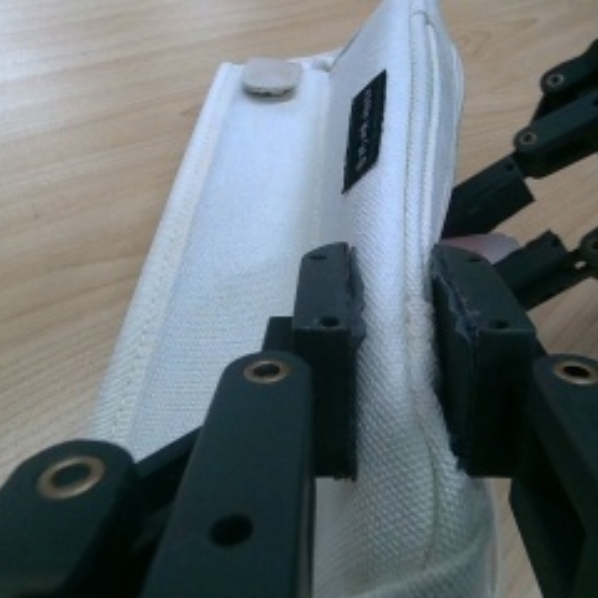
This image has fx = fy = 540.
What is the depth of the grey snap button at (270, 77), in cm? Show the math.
Actual size ≈ 2.6 cm
Edges: (242, 77), (300, 77)
Apparent size = 300 − 242 = 58 px
Distance from the camera = focal length × actual size ÷ apparent size = 540 × 2.6 ÷ 58 = 24.2 cm
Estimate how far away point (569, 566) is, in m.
0.066
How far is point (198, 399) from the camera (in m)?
0.168
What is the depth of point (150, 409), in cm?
16.4
